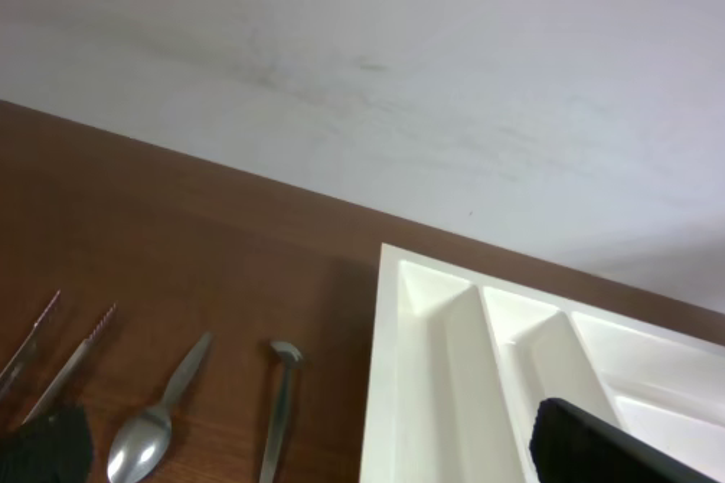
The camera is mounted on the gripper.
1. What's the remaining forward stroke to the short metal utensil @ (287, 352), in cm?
21.7 cm
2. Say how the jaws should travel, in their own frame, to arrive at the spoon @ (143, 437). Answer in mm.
94 mm left, then 127 mm down, then 116 mm forward
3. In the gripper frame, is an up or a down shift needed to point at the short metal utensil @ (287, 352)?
Down
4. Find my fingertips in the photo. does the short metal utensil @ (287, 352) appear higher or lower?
Higher
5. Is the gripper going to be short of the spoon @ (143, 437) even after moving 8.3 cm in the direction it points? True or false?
True
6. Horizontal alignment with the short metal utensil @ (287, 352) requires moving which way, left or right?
Left
